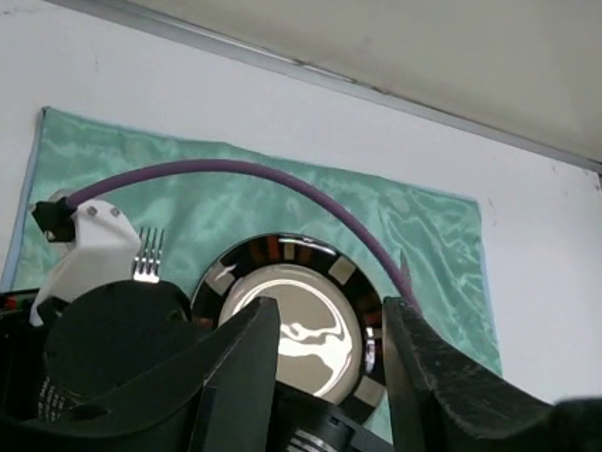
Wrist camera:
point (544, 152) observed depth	896 millimetres
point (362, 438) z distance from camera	278 millimetres
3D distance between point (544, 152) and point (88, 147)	695 millimetres
